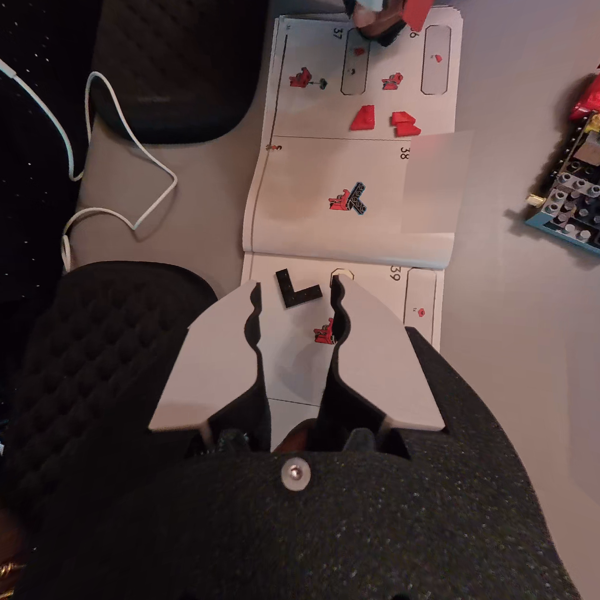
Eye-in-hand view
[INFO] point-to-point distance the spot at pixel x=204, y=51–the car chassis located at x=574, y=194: 25.5 cm
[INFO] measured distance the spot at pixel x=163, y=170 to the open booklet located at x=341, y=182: 13.4 cm
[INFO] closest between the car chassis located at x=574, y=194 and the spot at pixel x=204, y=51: the car chassis located at x=574, y=194
